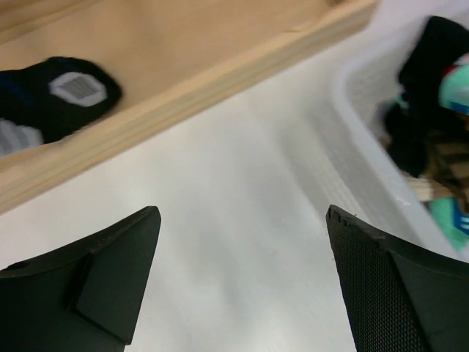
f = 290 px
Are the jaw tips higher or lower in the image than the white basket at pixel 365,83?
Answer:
lower
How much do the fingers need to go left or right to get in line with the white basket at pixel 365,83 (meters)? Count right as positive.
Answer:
0.122
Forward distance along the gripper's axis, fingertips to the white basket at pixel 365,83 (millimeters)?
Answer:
168
